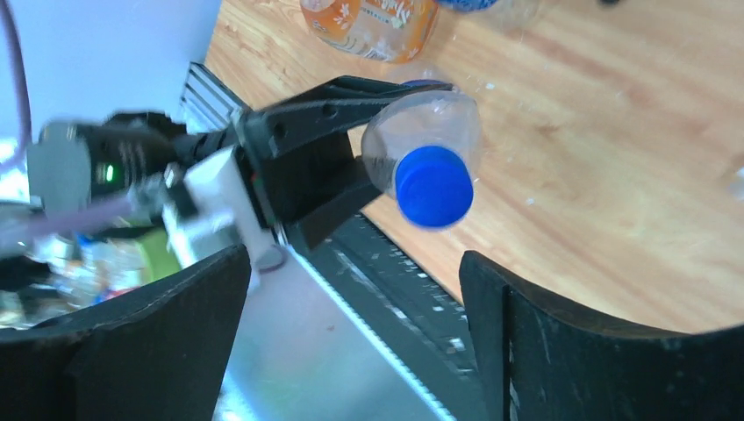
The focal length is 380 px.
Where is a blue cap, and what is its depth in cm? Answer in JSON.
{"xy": [435, 192], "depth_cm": 14.1}
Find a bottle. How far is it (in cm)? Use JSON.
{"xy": [378, 30], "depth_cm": 36.8}
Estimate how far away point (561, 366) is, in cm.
7.0
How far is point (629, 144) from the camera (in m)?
0.322
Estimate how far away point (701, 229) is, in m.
0.298
